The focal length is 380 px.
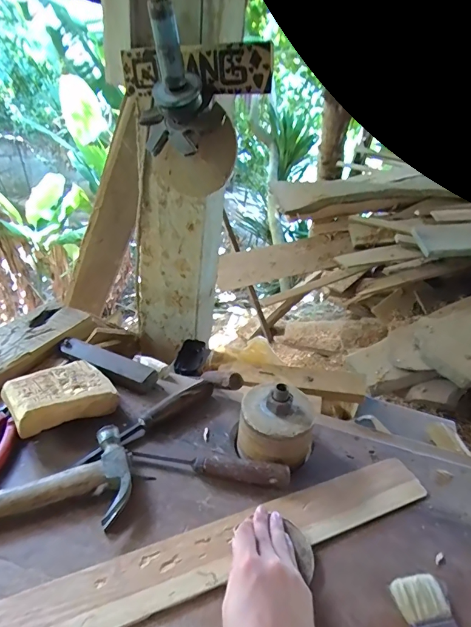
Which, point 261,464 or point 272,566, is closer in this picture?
point 272,566

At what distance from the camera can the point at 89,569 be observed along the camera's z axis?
1.294 ft

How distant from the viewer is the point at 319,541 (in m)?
0.438

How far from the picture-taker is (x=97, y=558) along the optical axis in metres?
0.411

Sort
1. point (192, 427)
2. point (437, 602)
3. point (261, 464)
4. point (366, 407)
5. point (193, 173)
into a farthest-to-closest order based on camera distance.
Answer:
point (366, 407), point (193, 173), point (192, 427), point (261, 464), point (437, 602)

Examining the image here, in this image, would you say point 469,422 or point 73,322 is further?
point 469,422

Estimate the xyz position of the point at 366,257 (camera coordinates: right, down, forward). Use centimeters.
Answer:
(69.4, -29.8, 204.0)

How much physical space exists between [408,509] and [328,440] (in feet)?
0.435

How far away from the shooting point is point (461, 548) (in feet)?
1.460

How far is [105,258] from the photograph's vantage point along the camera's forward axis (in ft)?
3.363

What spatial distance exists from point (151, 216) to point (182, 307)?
0.214 meters

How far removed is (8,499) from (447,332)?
174.3 cm

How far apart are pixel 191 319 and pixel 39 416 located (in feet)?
1.411

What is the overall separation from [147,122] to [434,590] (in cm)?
73.2

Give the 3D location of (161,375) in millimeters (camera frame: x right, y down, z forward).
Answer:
(-130, 108, 675)

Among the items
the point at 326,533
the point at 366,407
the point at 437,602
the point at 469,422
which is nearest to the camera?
the point at 437,602

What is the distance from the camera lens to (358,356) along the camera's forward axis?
5.619ft

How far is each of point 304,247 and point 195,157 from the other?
4.983ft

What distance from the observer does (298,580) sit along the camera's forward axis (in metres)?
0.353

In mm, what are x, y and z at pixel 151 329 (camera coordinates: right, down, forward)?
(-204, 39, 932)

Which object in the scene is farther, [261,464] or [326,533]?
[261,464]

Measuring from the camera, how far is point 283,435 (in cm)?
48.5

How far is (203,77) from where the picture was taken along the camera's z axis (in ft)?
1.945
